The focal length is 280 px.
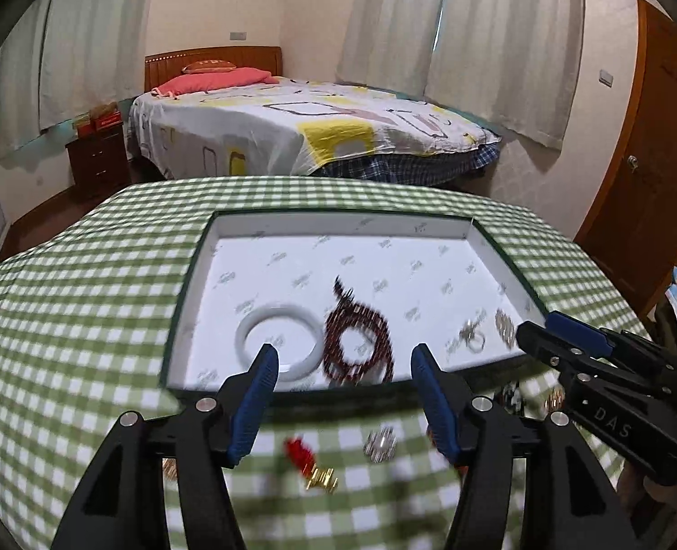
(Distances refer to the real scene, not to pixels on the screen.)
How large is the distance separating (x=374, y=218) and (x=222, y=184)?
0.977 ft

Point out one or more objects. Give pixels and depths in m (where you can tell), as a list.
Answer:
- red-and-gold earring (312, 464): 0.139 m
- white bangle (250, 324)
- dark red bead bracelet (382, 337)
- silver brooch (382, 443): 0.152 m
- shallow white paper-lined box (196, 278): 0.224 m
- green-checked counter (97, 269)

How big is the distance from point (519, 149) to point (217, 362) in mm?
1795

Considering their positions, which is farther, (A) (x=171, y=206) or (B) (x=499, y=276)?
(A) (x=171, y=206)

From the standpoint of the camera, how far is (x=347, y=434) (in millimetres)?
161

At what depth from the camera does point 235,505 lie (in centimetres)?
11.4

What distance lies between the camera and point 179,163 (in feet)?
3.081

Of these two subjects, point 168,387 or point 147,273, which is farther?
point 147,273

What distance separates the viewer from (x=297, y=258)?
0.943 ft

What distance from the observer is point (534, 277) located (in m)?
0.320

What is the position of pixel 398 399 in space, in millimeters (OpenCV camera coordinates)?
(42, 89, 183)

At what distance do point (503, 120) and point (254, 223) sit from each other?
5.351 feet

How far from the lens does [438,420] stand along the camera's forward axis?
0.078 meters

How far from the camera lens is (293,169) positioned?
0.511 meters

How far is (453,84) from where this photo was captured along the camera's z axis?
130.5cm

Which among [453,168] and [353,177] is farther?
[453,168]

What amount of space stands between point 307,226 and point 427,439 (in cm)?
24.7

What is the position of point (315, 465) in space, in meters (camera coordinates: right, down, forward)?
(-0.015, 0.116, 0.141)
